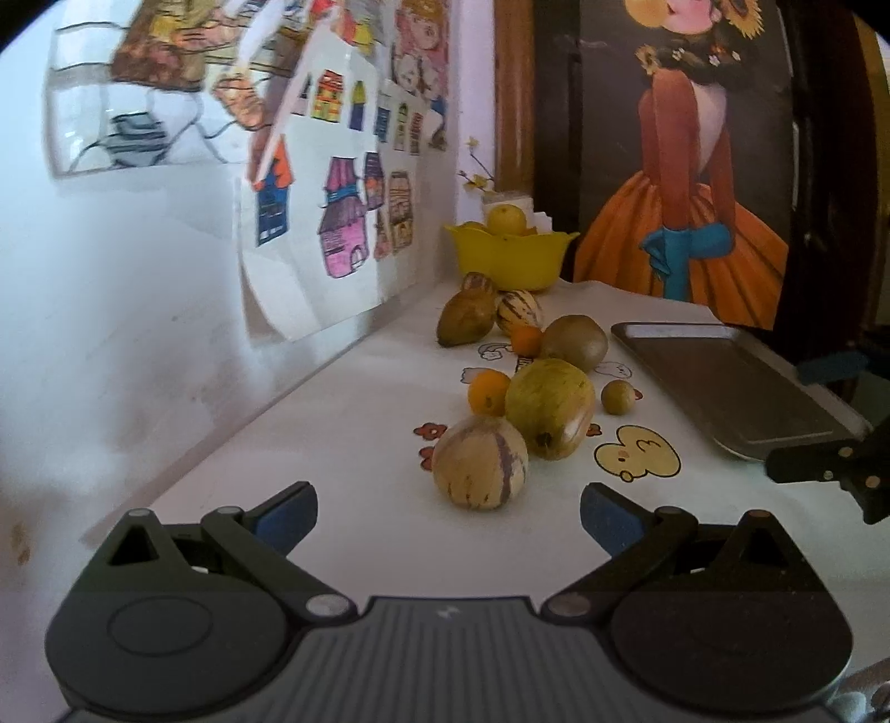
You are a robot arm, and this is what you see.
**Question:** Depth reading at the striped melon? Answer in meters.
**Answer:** 0.185m

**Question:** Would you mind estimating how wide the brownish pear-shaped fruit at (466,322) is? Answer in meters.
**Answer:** 0.056m

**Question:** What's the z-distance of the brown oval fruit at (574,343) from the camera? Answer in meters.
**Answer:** 0.343m

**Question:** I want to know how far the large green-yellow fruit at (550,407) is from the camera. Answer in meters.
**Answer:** 0.217m

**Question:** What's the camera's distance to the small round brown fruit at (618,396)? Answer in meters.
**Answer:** 0.285m

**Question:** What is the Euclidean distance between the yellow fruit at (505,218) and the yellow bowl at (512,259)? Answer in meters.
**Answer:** 0.066m

